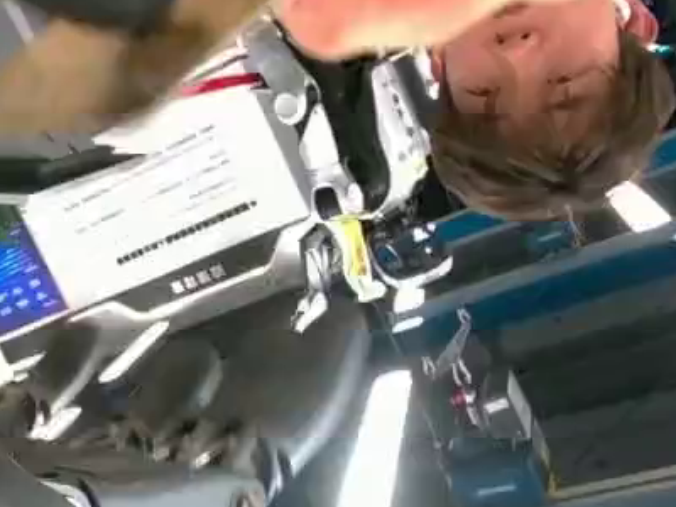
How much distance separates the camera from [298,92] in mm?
1846

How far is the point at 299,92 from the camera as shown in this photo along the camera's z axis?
72.71 inches

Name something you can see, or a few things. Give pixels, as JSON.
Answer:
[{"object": "tan card", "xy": [161, 41]}]

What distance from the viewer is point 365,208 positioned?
2029 millimetres

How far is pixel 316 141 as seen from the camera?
1.914 meters

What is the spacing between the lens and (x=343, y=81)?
198.1 cm

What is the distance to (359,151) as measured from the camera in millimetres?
2010
